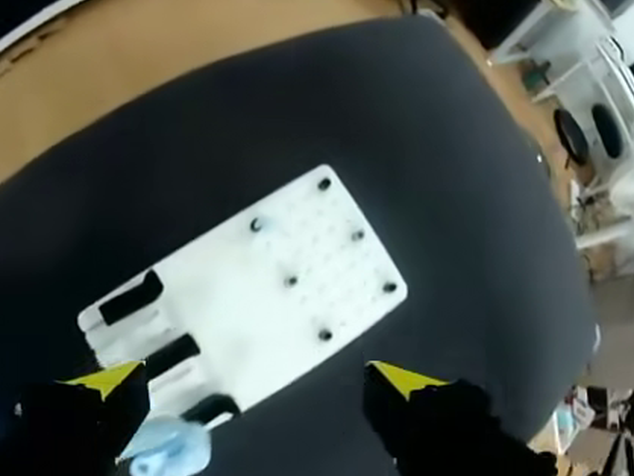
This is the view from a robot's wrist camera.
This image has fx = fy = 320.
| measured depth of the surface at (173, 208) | 292 millimetres |
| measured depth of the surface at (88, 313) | 244 millimetres |
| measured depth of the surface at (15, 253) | 235 millimetres |
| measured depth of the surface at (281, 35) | 1283 millimetres |
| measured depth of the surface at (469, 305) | 351 millimetres |
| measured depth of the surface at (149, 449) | 122 millimetres |
